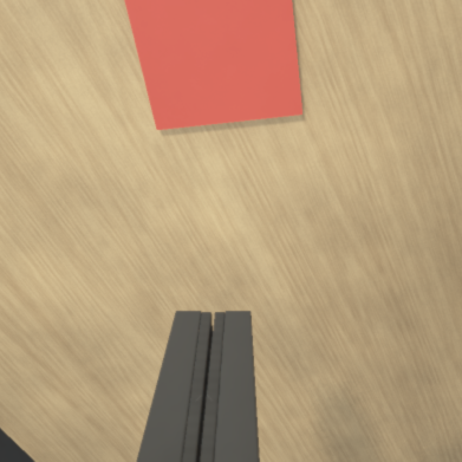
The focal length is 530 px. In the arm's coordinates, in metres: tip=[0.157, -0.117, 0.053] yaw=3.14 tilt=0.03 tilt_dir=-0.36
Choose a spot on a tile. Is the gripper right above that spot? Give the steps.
Tile: pixel (216, 40)
Going straight down, the gripper lands at: (240, 144)
Offset right in the image ≈ -0.008 m
Offset up in the image ≈ 0.045 m
Image right, in the arm's axes = (cos(yaw), sin(yaw)) = (cos(3.14), sin(3.14)) = (-1.000, 0.002)
Image up, in the arm's axes = (-sin(yaw), cos(yaw)) = (-0.002, -1.000)
Move = offset right × image right + offset up × image up = -0.008 × (-1.000, 0.002) + 0.045 × (-0.002, -1.000) = (0.008, -0.045) m
New position = tip + move = (0.157, -0.117) + (0.008, -0.045) = (0.165, -0.162) m
Length of the move = √(0.008² + (-0.045)²) = 0.046 m
Lined up (within 0.02 m)? 0.046 ≥ 0.02, so no
